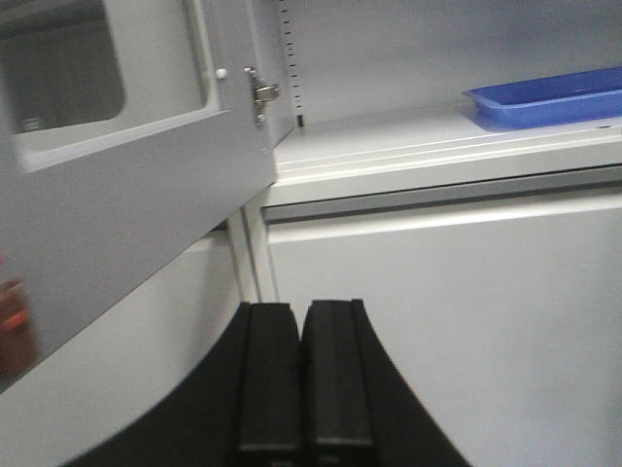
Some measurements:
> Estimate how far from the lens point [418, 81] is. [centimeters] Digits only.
90.1
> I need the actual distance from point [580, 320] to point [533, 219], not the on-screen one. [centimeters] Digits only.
14.1
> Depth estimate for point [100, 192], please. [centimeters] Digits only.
26.4
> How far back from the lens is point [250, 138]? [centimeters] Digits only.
49.1
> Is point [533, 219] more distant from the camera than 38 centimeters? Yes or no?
yes
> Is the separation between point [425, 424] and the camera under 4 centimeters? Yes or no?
no
